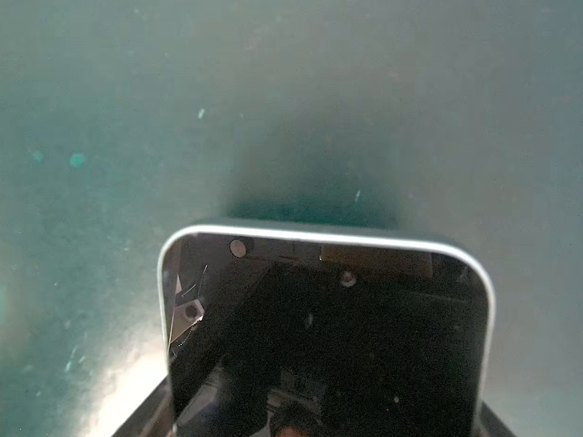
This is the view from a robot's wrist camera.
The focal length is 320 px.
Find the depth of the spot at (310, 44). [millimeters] 85
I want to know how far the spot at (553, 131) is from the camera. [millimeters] 83
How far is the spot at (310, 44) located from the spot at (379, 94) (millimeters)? 23
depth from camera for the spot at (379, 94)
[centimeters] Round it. 9
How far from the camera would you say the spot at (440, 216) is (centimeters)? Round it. 9
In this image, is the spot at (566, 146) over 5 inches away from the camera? No.
